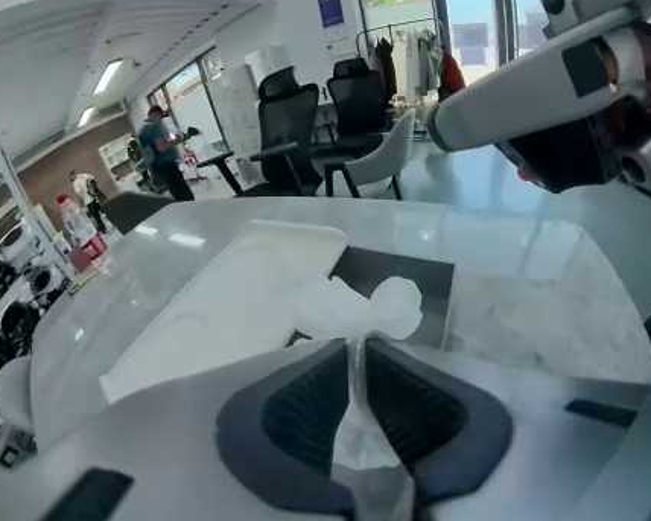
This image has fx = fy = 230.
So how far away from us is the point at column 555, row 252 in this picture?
21 centimetres.
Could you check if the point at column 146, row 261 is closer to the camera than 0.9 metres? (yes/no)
Yes.
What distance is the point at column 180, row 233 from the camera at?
53 centimetres.
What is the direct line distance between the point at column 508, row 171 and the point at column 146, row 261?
264 centimetres.
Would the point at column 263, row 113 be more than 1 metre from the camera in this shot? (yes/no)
Yes.
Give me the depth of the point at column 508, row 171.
170 centimetres.
